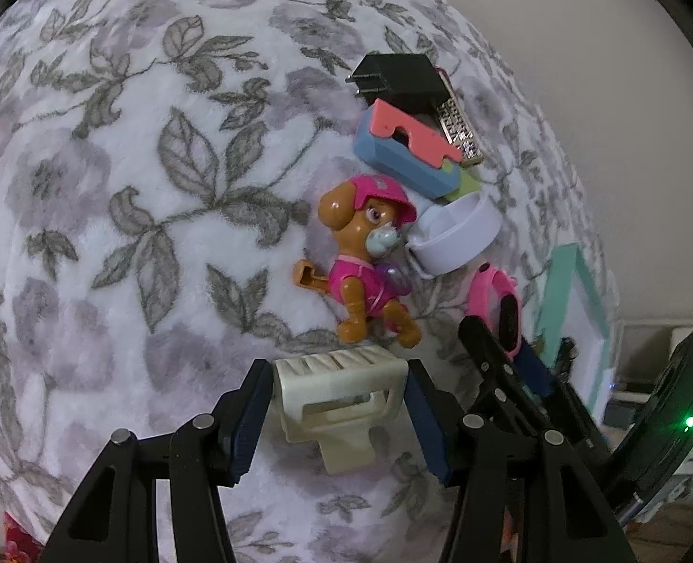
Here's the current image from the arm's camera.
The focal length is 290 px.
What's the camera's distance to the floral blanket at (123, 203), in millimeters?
Its depth is about 100 mm.
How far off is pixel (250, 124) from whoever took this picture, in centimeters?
I'd say 12.9 cm.
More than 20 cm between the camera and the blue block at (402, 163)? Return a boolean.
false
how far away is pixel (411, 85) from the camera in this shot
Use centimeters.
Depth: 14.8 cm.
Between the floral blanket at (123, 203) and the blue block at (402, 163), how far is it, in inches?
5.7 in
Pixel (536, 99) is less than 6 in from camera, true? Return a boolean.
false
